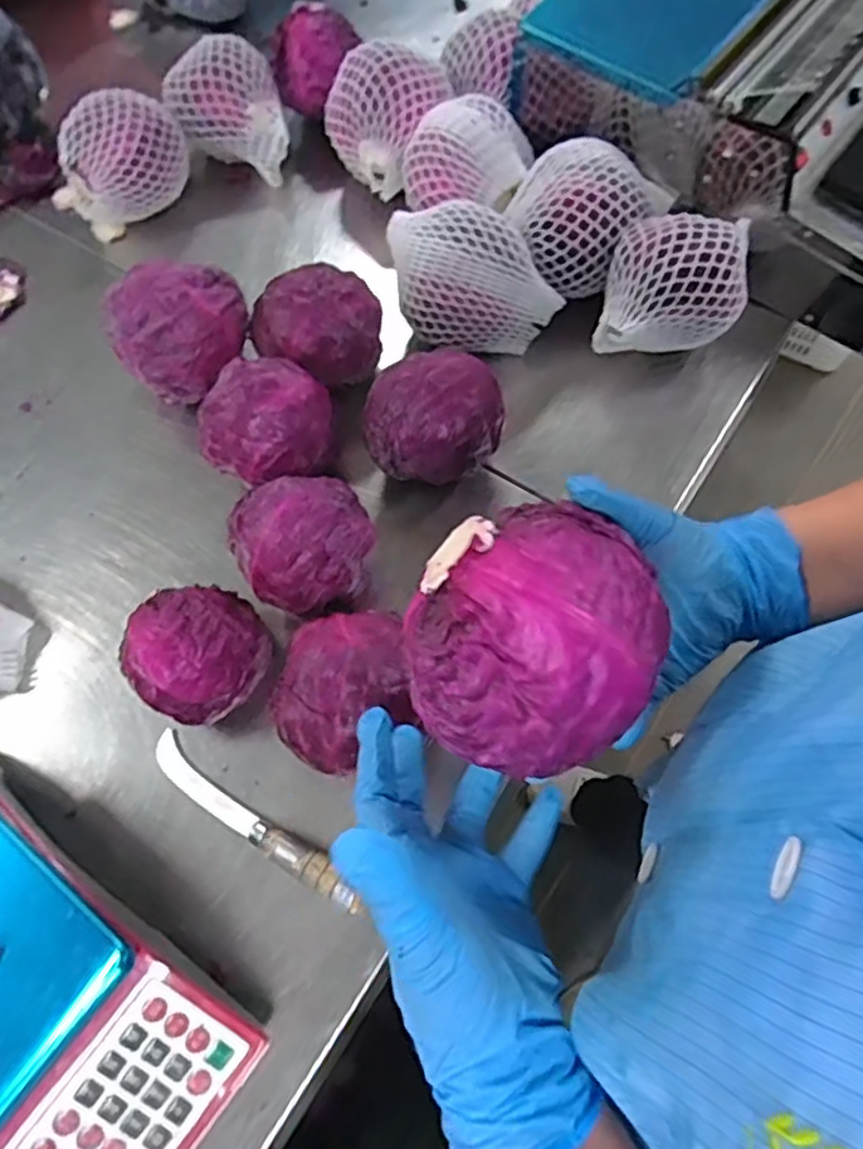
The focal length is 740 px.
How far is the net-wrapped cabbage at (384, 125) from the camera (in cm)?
77.5
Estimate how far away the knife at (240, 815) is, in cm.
55.3
